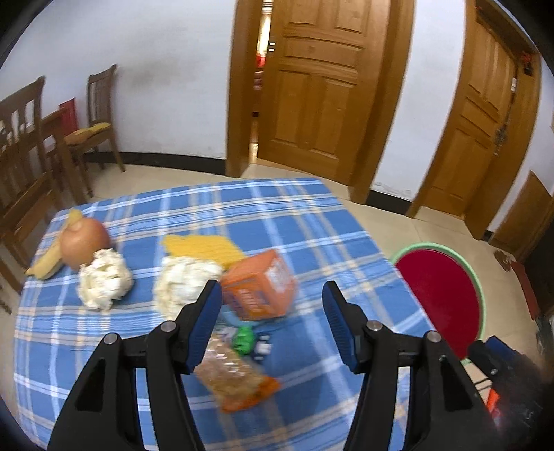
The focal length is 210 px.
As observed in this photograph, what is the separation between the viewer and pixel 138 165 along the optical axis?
1.502 meters

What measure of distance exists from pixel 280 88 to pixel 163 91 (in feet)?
2.699

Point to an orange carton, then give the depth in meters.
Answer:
(258, 286), 0.158 meters

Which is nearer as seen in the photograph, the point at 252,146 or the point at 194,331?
the point at 194,331

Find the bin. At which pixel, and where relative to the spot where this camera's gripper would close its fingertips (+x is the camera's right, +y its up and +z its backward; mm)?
(443,294), offset (367, -106, -209)

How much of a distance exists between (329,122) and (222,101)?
2.381 feet

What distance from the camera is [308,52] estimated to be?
1.040 meters

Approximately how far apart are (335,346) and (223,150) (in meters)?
1.379

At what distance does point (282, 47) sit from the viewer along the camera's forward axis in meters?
1.068

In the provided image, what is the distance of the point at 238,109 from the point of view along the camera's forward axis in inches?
44.04

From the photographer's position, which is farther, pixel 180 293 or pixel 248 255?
pixel 248 255

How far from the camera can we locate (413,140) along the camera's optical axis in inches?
39.83

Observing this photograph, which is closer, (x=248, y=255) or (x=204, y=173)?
(x=248, y=255)

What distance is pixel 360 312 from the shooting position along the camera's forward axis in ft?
0.282

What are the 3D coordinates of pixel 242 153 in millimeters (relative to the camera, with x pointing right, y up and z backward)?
(-222, 523, -1388)

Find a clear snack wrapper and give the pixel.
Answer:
(235, 378)

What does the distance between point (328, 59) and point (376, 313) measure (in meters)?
1.468

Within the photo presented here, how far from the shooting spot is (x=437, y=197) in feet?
4.720

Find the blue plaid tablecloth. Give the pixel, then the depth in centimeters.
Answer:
(311, 225), 31.3 centimeters

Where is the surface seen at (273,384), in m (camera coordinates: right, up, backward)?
(-0.001, -0.126, -0.141)

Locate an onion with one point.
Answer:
(85, 243)

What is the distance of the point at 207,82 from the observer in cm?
101.7

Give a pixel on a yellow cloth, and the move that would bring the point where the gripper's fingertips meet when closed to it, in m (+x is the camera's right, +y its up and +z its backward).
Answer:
(200, 246), offset (-0.076, 0.018, -0.081)
